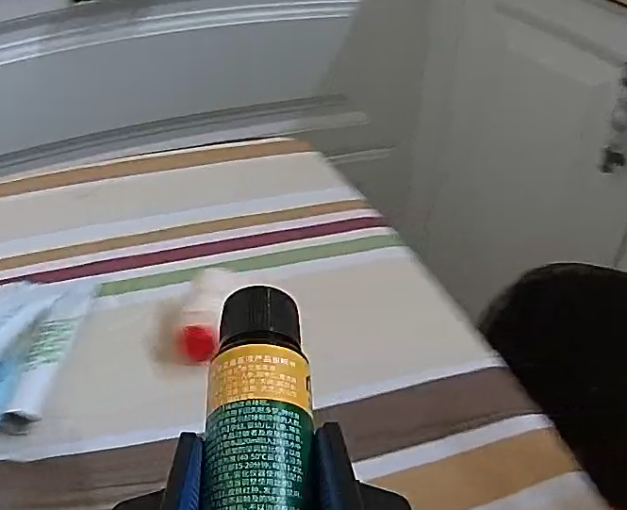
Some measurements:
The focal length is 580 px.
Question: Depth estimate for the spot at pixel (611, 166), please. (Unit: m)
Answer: 0.530 m

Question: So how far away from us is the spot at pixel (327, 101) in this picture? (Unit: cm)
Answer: 78.6 cm

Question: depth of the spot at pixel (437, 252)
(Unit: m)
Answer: 0.902 m

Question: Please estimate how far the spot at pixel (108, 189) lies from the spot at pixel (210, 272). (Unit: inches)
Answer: 5.8 in

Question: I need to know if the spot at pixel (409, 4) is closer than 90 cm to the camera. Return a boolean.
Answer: True

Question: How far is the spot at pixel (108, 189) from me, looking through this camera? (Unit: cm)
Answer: 35.8 cm

